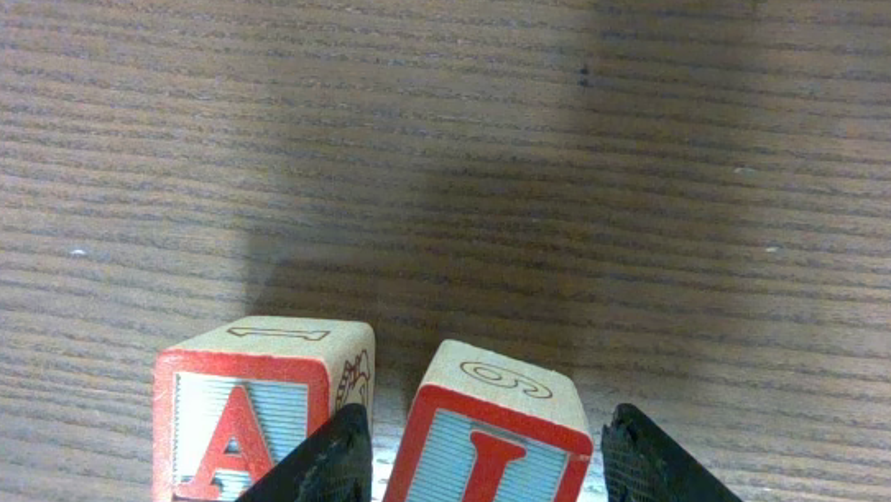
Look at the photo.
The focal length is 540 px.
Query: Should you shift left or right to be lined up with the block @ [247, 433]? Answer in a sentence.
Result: The block @ [247, 433] lies to the gripper's left.
